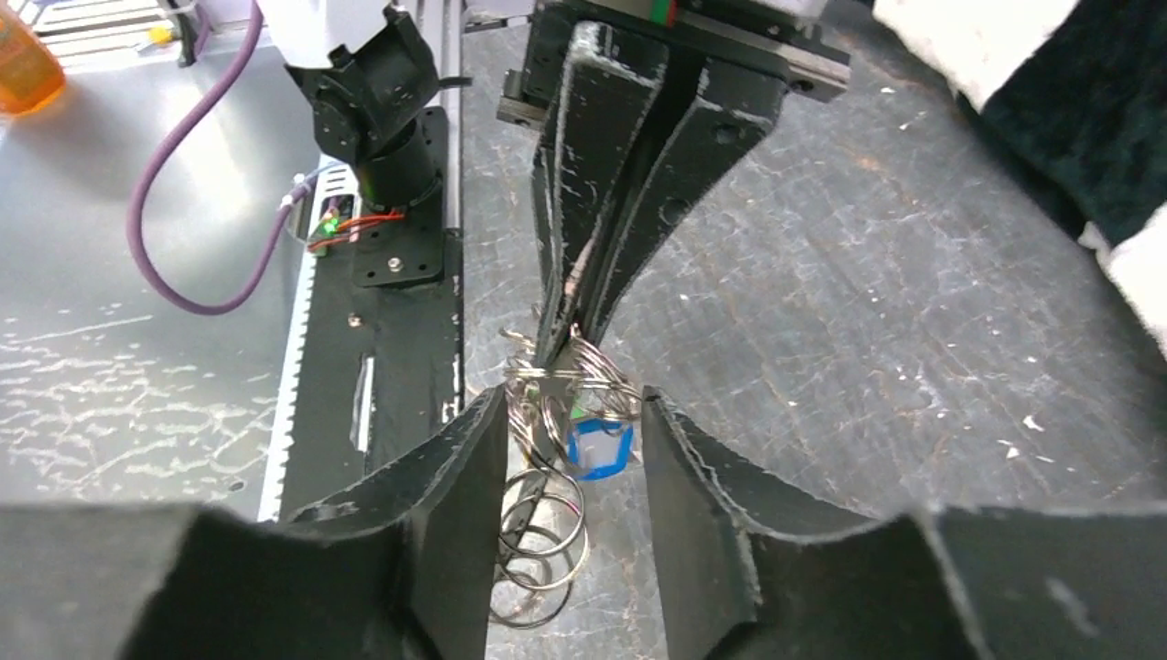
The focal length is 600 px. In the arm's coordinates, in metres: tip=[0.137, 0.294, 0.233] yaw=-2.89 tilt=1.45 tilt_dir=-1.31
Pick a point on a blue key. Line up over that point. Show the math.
Blue key: at (602, 447)
Going straight down, the gripper lands at: (588, 472)
Gap right in the image ≈ 0.005 m
Gap up in the image ≈ 0.007 m
Image right, in the arm's axes = (cos(yaw), sin(yaw)) = (cos(-2.89), sin(-2.89)) = (-0.969, -0.249)
Image up, in the arm's axes = (-sin(yaw), cos(yaw)) = (0.249, -0.969)
Move = gap right * image right + gap up * image up = 0.005 * (-0.969, -0.249) + 0.007 * (0.249, -0.969) = (-0.003, -0.008) m
New position = tip + move = (0.137, 0.294) + (-0.003, -0.008) = (0.134, 0.286) m
Length of the move = sqrt((-0.003)^2 + (-0.008)^2) = 0.009 m
Lined up before the move (within 0.02 m)? 0.009 < 0.02, so yes
